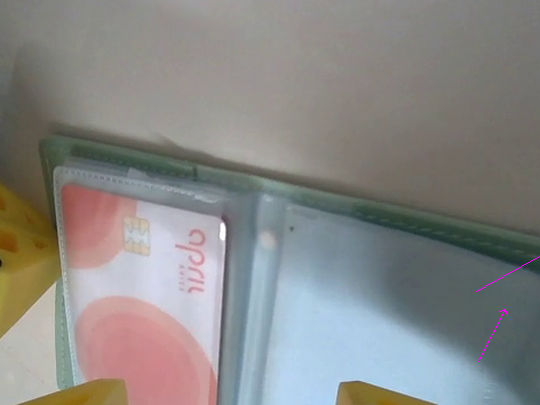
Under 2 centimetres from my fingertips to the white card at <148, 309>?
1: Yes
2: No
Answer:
2
